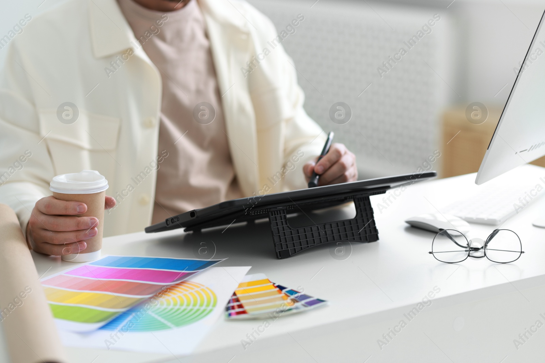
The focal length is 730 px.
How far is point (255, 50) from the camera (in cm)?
178.1
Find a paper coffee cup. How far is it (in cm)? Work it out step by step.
Location: (91, 198)
Edges: (78, 172), (92, 259)
Size in the image = √((92 − 78)² + (259 − 172)²) = 88 px
Actual size ≈ 12.9 cm
Depth = focal length × actual size ÷ size in the image = 730 × 12.9 ÷ 88 = 107.0 cm
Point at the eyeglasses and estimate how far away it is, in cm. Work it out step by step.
Location: (472, 248)
Edges: (432, 246), (522, 246)
Size in the image = 522 − 432 = 90 px
Actual size ≈ 13.6 cm
Depth = focal length × actual size ÷ size in the image = 730 × 13.6 ÷ 90 = 110.3 cm
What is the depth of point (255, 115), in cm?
177.2
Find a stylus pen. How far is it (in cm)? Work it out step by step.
Location: (322, 155)
Edges: (310, 187), (332, 131)
Size in the image = √((332 − 310)² + (187 − 131)²) = 60 px
Actual size ≈ 11.1 cm
Depth = focal length × actual size ÷ size in the image = 730 × 11.1 ÷ 60 = 135.1 cm
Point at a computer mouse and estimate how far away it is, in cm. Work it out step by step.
Location: (438, 223)
Edges: (405, 220), (468, 225)
Size in the image = √((468 − 405)² + (225 − 220)²) = 63 px
Actual size ≈ 10.5 cm
Depth = focal length × actual size ÷ size in the image = 730 × 10.5 ÷ 63 = 121.7 cm
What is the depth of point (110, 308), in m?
0.926
